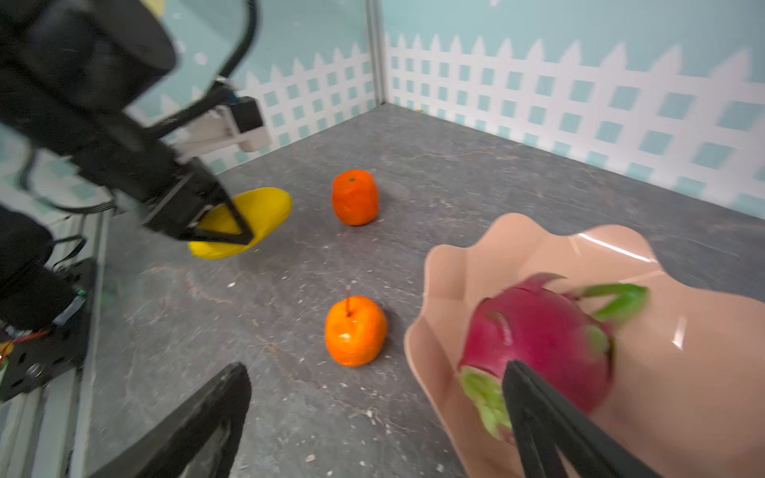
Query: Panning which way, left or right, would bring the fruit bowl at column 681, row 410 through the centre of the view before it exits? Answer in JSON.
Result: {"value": "right"}
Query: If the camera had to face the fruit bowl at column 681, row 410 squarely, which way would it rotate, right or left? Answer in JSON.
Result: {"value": "right"}
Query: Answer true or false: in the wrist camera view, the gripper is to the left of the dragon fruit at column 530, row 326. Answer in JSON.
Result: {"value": "true"}
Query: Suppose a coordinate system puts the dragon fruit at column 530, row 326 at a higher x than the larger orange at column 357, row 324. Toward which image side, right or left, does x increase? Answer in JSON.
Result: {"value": "right"}
